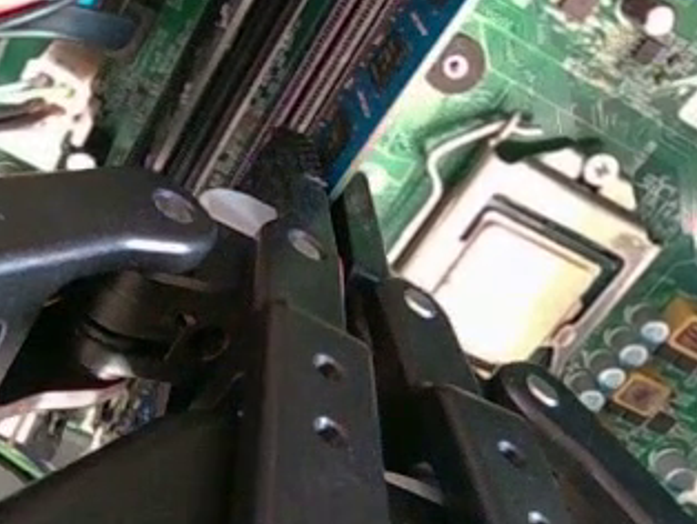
Query: Work out how far the spot at pixel x=465, y=189 is from the camera's viewpoint.
A: 5.1 in B: 7.4 in C: 3.6 in
Result: B
Query: In this photo, does the spot at pixel x=569, y=56 lie less than 10 in from the point the shot was taken from?
A: No B: Yes
Result: B
Query: how far the spot at pixel x=569, y=56 from the spot at pixel x=96, y=498
A: 10.1 in B: 18.8 in C: 2.9 in D: 5.4 in
Result: D
Query: Could you estimate how far the spot at pixel x=518, y=147 is from the camera?
A: 33.4 in B: 71.2 in C: 7.4 in D: 15.7 in
Result: C
Query: Tell me: the spot at pixel x=678, y=58 or the spot at pixel x=294, y=447, which is nearer the camera?
A: the spot at pixel x=294, y=447 B: the spot at pixel x=678, y=58
Result: A
Query: Distance of the spot at pixel x=96, y=498 from the lens?
A: 2.9 in B: 1.5 in
Result: A
